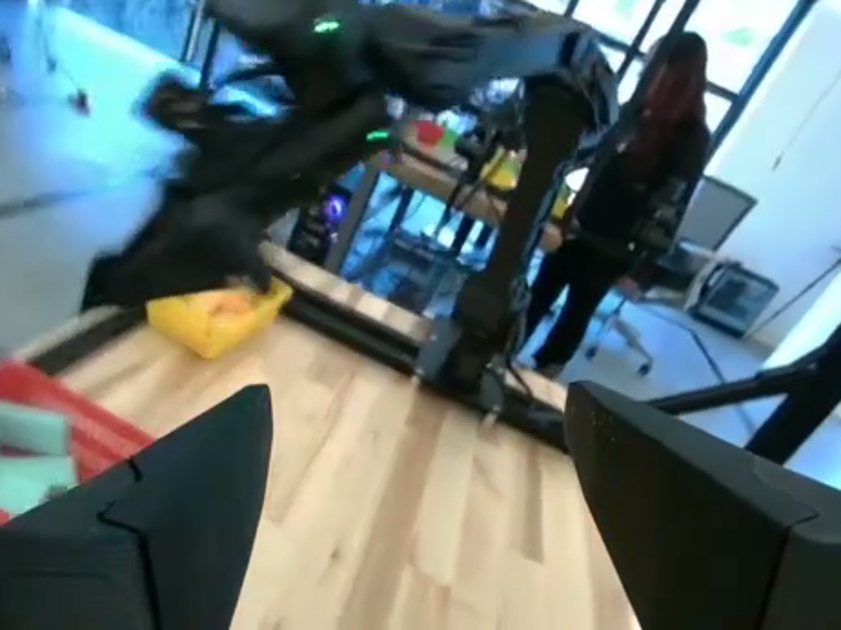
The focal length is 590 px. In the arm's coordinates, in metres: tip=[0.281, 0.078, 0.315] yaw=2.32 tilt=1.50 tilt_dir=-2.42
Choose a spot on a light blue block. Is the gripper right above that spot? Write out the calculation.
Light blue block: at (33, 428)
Going straight down, the gripper lands: below the image
Error right in the image ≈ -0.164 m
Error up in the image ≈ 0.271 m
Image right, in the arm's axes = (cos(yaw), sin(yaw)) = (cos(2.32), sin(2.32)) = (-0.681, 0.732)
Image up, in the arm's axes = (-sin(yaw), cos(yaw)) = (-0.732, -0.681)
Move = error right * image right + error up * image up = -0.164 * (-0.681, 0.732) + 0.271 * (-0.732, -0.681) = (-0.087, -0.305) m
Goal = tip + move = (0.281, 0.078) + (-0.087, -0.305) = (0.194, -0.227) m
Distance to move = sqrt((-0.087)^2 + (-0.305)^2) = 0.317 m
Lined up (within 0.02 m)? 0.317 >= 0.02, so no
